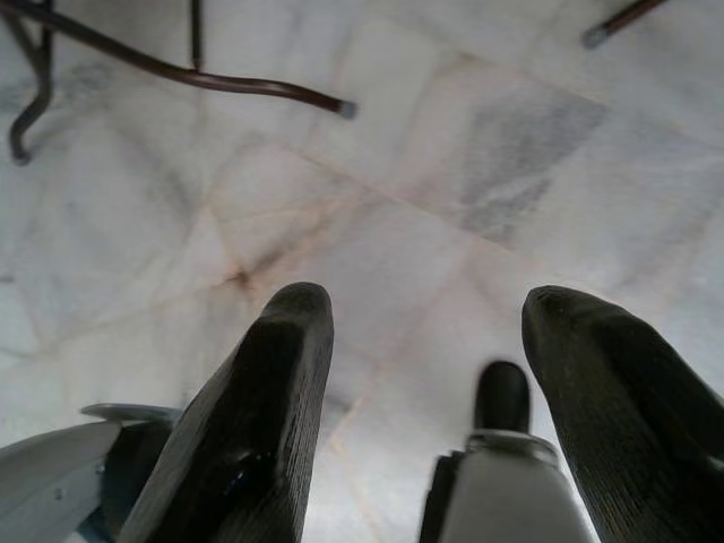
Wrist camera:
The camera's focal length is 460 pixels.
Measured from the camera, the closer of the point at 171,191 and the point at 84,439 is the point at 84,439.
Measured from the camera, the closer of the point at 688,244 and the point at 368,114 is the point at 688,244.
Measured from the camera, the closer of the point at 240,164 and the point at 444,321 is the point at 444,321.
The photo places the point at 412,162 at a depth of 694mm.
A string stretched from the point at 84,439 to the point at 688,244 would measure 697mm.
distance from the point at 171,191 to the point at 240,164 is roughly 140mm
